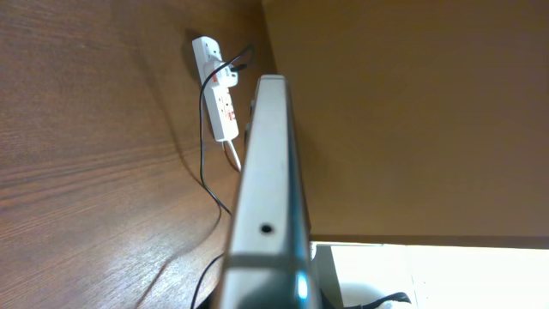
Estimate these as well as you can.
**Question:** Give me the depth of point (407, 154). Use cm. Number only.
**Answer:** 76.9

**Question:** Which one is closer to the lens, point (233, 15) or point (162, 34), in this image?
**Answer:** point (162, 34)

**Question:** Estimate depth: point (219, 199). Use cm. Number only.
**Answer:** 54.3

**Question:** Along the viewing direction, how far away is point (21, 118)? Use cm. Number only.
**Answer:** 28.0

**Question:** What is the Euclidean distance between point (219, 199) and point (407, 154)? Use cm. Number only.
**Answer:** 53.5

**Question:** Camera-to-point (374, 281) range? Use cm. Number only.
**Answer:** 250.8

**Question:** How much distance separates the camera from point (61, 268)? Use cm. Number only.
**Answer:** 28.9

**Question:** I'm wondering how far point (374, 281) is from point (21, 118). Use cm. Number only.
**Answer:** 277.7

